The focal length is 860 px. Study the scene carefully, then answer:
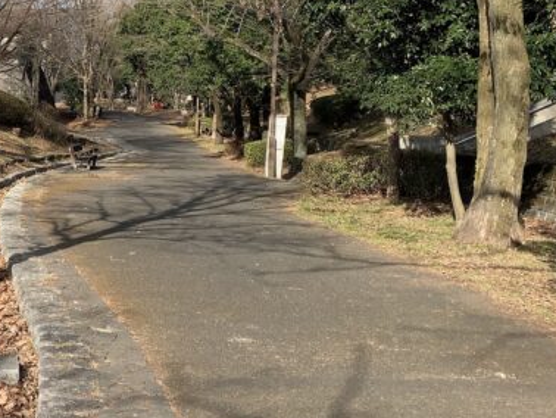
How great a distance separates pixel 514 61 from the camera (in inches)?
407

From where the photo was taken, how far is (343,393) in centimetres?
503

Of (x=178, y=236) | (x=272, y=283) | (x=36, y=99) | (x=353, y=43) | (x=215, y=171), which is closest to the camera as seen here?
(x=272, y=283)

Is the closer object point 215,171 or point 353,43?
point 353,43

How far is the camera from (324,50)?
23.8 m

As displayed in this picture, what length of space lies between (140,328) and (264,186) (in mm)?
14436

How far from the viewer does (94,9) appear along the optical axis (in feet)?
158

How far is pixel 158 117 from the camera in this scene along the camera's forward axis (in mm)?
78412

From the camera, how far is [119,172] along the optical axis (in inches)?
884

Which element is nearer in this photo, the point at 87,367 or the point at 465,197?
the point at 87,367

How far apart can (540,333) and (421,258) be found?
11.4 feet

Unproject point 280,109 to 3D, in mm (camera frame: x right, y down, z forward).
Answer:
(46, -3319, 28937)

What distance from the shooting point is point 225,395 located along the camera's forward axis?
16.2 ft

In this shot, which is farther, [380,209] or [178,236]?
[380,209]

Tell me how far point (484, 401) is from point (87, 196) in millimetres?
11862

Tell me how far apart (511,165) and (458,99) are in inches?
97.3

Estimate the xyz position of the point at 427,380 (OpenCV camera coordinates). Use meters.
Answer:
(0.91, 1.05, 5.38)

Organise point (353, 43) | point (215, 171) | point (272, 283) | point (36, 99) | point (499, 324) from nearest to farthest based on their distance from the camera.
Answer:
1. point (499, 324)
2. point (272, 283)
3. point (353, 43)
4. point (215, 171)
5. point (36, 99)

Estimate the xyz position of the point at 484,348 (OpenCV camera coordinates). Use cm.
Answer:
(145, 98, 625)

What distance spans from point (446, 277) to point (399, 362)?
11.3 feet

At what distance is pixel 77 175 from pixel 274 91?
6.19 metres

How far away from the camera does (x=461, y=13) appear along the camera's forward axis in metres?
12.8

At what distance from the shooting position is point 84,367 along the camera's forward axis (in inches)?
211
